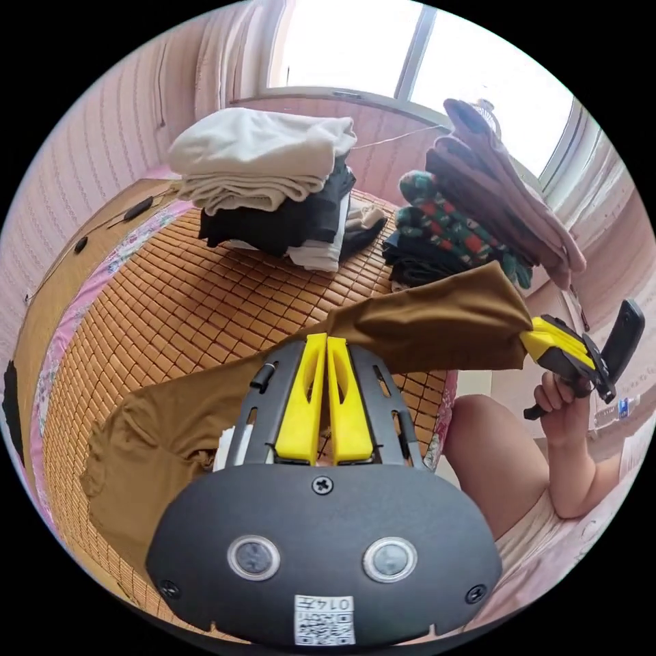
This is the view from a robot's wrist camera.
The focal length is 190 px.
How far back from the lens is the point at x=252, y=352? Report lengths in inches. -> Estimated at 11.0 in.
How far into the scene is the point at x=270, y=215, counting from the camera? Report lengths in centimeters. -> Its depth is about 25.6 cm.
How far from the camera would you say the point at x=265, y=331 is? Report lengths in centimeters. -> That's 29.7 cm.
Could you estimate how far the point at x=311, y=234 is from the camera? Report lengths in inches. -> Looks like 11.8 in.
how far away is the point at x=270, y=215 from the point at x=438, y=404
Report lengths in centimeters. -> The distance is about 41.7 cm.
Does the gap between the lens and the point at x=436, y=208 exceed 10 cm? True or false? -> True.
